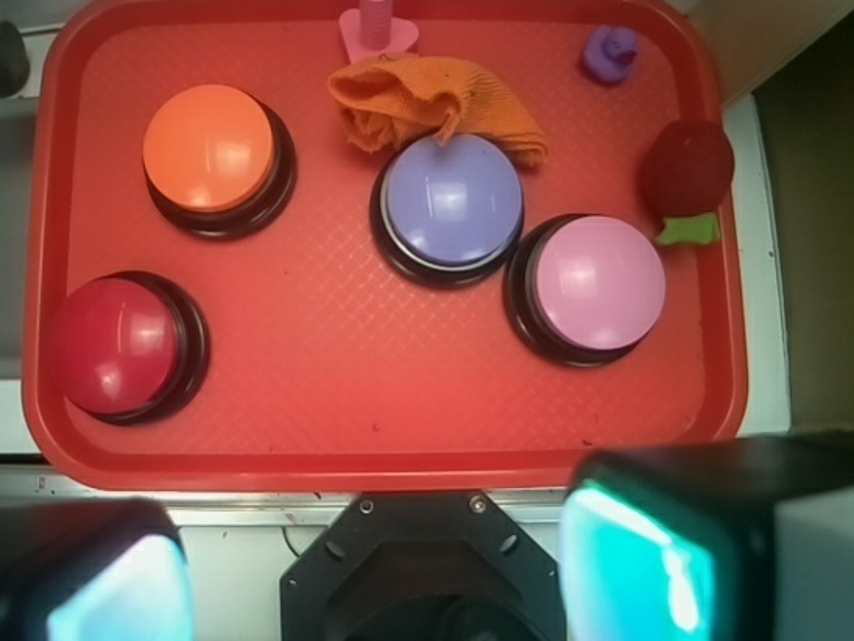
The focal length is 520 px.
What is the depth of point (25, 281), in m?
0.285
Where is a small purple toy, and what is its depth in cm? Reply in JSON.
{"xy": [611, 55], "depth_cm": 29.4}
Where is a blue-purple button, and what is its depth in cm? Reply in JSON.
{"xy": [452, 198], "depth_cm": 26.7}
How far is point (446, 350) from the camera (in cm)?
29.7
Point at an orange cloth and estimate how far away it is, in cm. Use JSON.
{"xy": [430, 95], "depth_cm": 23.8}
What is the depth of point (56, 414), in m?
0.284
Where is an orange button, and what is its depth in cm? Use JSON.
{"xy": [214, 150], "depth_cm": 27.1}
